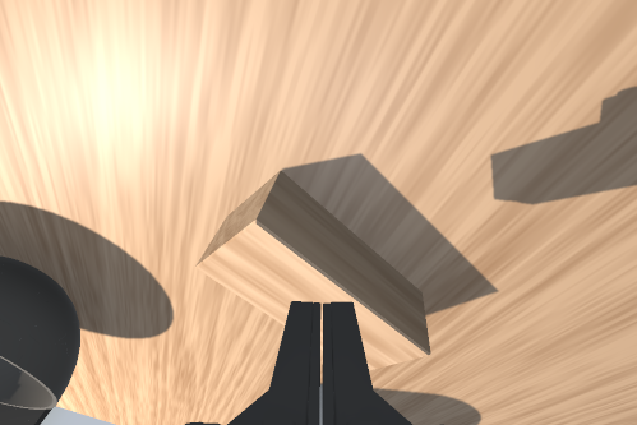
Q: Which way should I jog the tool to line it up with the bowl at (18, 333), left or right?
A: Left
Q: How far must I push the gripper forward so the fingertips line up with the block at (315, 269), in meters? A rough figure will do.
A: Around 0.03 m
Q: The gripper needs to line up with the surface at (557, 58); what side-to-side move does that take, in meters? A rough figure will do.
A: Right by 0.08 m
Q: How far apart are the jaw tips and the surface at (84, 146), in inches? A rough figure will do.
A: Around 6 in
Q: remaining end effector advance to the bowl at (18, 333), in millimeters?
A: Around 67 mm
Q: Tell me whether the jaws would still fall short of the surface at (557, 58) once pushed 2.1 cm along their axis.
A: Yep
